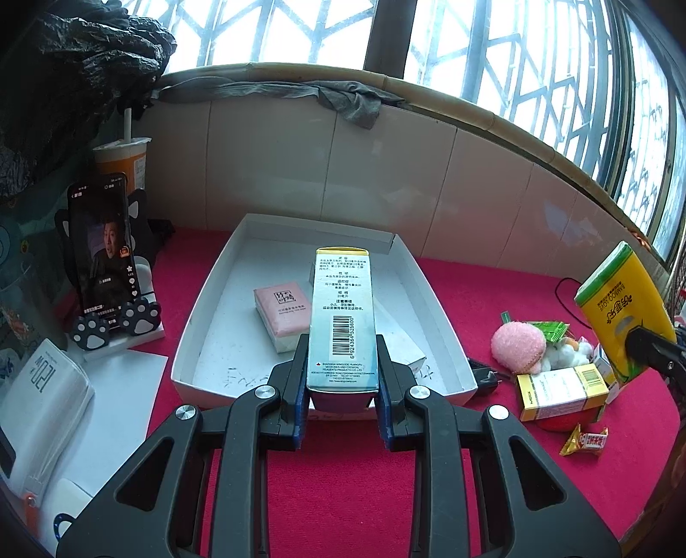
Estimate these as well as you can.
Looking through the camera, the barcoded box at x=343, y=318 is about 0.101 metres away.
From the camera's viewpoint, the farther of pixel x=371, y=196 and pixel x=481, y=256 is pixel x=481, y=256.
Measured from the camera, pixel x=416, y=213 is 0.435 metres away.
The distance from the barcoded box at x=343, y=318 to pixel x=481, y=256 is 0.498 metres.
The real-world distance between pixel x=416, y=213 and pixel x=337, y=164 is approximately 0.160 metres.
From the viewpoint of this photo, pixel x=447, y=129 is 0.355 metres away.
